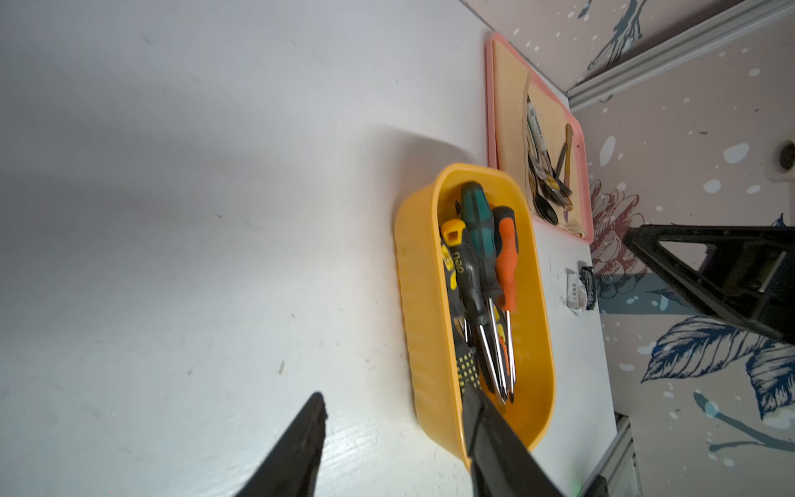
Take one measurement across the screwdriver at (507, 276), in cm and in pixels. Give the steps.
Actual size ≈ 18.0 cm
Edge pixels: (504, 206), (514, 394)
Size in pixels = √((514 - 504)² + (394 - 206)²) = 188 px
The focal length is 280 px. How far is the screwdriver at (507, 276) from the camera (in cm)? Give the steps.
Distance from the camera = focal length × actual size / size in pixels = 280 × 18.0 / 188 = 26.8 cm
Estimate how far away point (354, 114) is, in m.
0.26
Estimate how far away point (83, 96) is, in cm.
14.5
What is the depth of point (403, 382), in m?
0.25
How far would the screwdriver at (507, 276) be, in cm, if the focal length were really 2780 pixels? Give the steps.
Distance from the camera = focal length × actual size / size in pixels = 2780 × 18.0 / 188 = 266.2 cm
